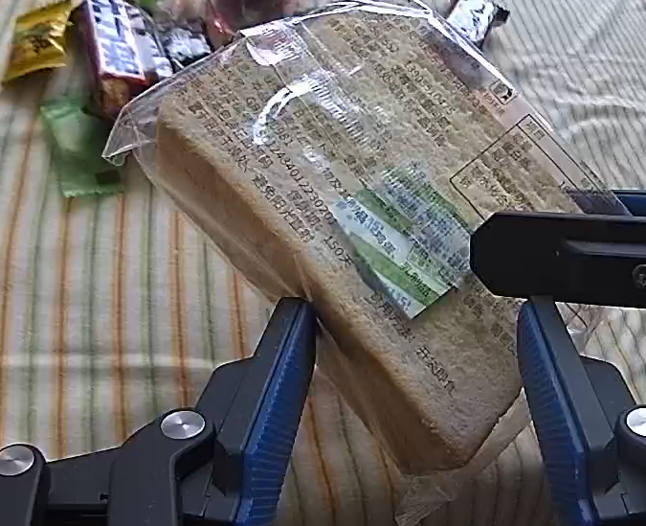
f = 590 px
Input: Who is nearer to the camera, the spot at pixel (360, 171) or the spot at pixel (27, 406)?
Output: The spot at pixel (360, 171).
Input: What distance is the spot at pixel (502, 268) from the camera at? Round it.
Output: 12 centimetres.
Input: Report the depth value at the spot at pixel (405, 89). Round it.
Output: 14 centimetres.
Input: From the spot at pixel (358, 226), how far is the spot at pixel (502, 268)? Round it.
Output: 3 centimetres.
Input: Roughly how far is the spot at pixel (643, 185) from the spot at pixel (352, 303) in the actual scene? Round it.
Output: 23 centimetres.
Input: How far is the spot at pixel (27, 406) away from the spot at pixel (405, 89)? Round it.
Output: 13 centimetres.
Input: How far is the spot at pixel (358, 226) from where the picture was taken? Round it.
Output: 12 centimetres.
